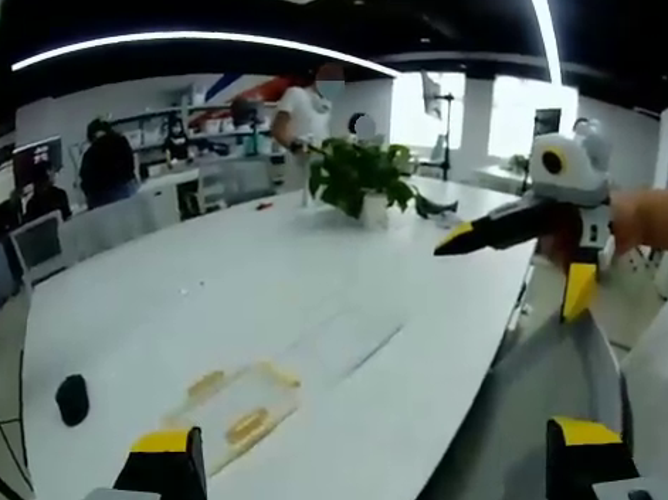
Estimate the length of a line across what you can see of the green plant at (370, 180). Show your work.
Actual size ≈ 30.9 cm
Opposite edges: (310, 174), (408, 184)
Size in the image = √((408 − 310)² + (184 − 174)²) = 99 px
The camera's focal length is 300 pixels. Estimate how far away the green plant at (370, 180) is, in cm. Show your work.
Distance from the camera = focal length × actual size ÷ size in the image = 300 × 30.9 ÷ 99 = 93.6 cm
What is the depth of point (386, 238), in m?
0.888
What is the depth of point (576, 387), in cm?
24.3
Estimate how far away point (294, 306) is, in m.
0.548
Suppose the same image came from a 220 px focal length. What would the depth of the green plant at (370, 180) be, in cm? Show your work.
Distance from the camera = focal length × actual size ÷ size in the image = 220 × 30.9 ÷ 99 = 68.7 cm
